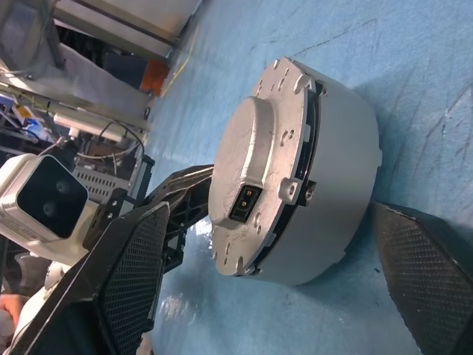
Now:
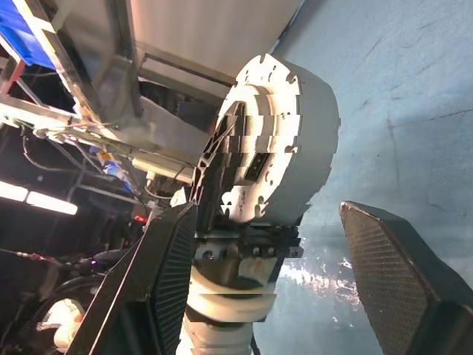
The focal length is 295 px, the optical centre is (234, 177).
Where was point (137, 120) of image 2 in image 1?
[57, 71]
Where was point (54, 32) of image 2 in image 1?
out of view
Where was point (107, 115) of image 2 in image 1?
[15, 61]
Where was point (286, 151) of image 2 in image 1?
moved
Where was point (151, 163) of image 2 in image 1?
[74, 120]
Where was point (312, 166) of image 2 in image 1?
moved
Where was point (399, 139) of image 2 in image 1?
hidden
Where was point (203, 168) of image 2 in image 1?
moved
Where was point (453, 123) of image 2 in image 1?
[300, 60]
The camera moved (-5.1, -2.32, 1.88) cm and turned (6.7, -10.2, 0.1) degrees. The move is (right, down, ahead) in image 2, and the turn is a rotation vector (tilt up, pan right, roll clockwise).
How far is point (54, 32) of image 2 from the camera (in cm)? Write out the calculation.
Match in image 1: out of view, so can't triangulate
Depth by eye ≈ 43.9 cm
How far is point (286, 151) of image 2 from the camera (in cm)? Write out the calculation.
Match in image 1: it moved, so can't triangulate
Depth by eye ≈ 12.4 cm
